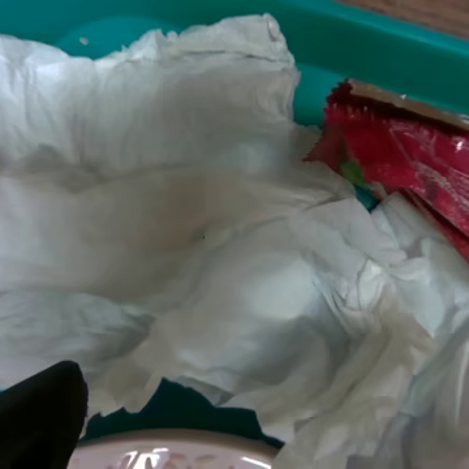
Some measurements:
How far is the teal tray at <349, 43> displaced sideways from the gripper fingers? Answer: 0.7 inches to the right
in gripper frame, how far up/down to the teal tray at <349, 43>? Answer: 2.7 inches up
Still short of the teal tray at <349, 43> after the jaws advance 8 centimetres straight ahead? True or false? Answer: false
